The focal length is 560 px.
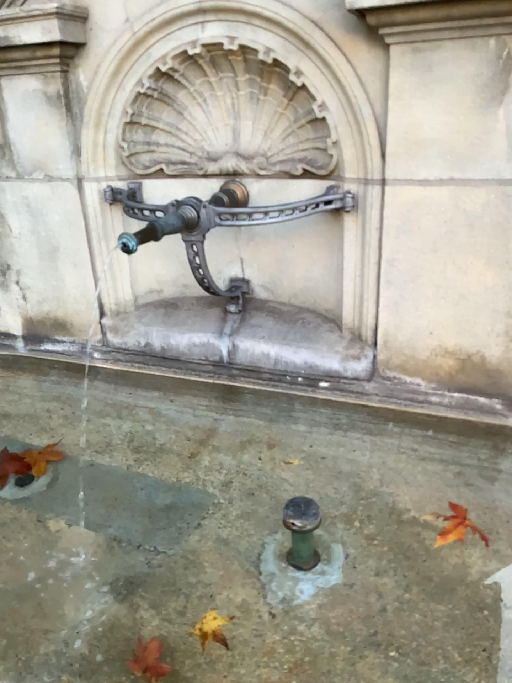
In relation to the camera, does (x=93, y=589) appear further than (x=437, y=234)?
No

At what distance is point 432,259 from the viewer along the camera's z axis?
1403 millimetres

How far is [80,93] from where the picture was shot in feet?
5.29

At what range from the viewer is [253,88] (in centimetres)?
151

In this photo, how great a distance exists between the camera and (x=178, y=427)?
6.40 ft

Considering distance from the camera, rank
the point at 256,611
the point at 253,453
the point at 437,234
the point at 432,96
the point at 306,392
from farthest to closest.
the point at 253,453, the point at 306,392, the point at 437,234, the point at 432,96, the point at 256,611

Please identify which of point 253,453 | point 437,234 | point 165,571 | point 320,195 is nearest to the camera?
point 165,571

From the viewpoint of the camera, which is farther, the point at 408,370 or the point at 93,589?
the point at 408,370

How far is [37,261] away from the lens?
74.8 inches

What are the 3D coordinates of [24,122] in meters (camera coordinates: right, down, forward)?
(-0.70, -0.64, 1.69)

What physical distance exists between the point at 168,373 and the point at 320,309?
56 centimetres

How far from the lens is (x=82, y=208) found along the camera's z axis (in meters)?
1.76

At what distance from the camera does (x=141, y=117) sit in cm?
162

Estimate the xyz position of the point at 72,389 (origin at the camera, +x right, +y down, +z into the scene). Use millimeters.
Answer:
(-682, 207, 2078)

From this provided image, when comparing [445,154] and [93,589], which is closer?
[93,589]

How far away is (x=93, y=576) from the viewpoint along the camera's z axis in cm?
108

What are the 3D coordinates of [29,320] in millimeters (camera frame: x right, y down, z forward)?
(-818, -50, 2020)

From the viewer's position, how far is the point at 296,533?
1178 mm

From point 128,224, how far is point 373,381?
0.88 meters

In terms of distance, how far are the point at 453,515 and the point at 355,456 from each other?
408mm

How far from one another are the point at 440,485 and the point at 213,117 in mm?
1179

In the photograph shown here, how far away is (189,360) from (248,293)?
0.29 metres

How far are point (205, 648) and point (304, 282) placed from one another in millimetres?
1031
